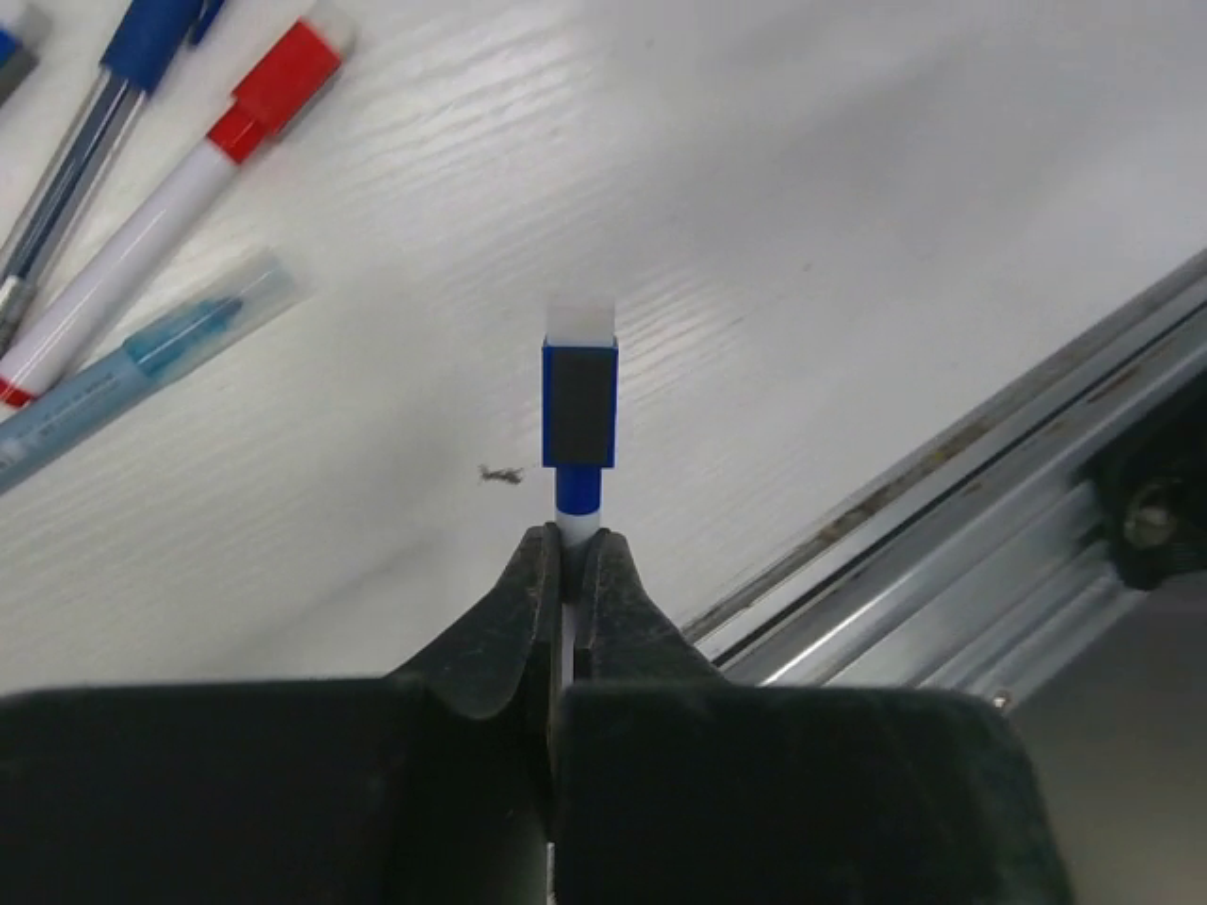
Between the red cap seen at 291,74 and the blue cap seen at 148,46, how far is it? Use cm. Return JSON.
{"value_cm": 2.8}

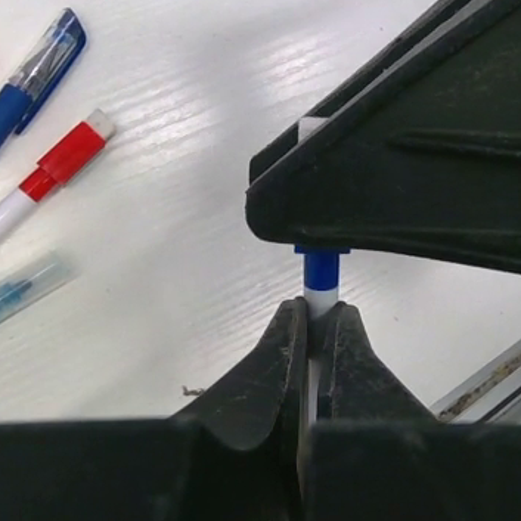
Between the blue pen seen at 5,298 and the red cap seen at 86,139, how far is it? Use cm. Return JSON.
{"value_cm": 6.4}

